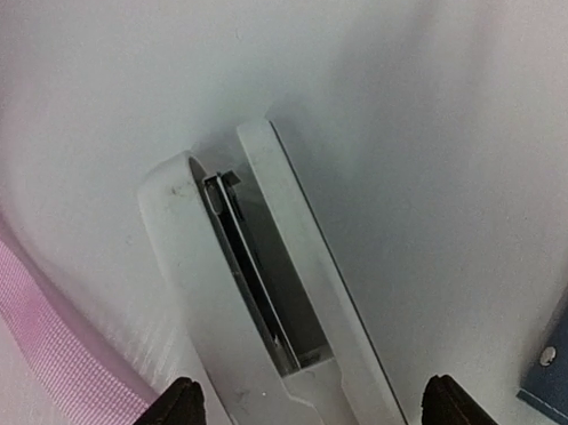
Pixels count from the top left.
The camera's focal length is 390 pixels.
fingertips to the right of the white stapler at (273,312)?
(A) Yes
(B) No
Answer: A
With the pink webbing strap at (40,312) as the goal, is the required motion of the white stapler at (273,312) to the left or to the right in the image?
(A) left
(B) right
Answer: A
